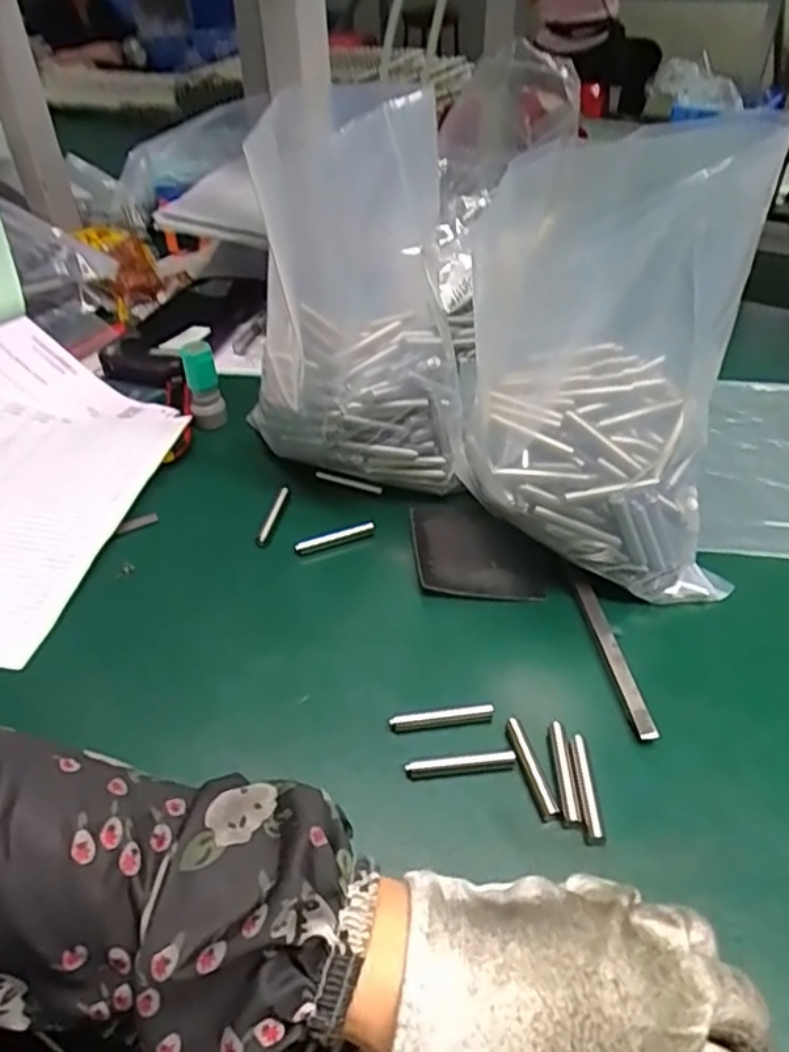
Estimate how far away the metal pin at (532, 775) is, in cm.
32.5
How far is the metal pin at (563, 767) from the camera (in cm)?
32.2
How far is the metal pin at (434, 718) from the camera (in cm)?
34.5
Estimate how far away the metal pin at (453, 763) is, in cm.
32.7
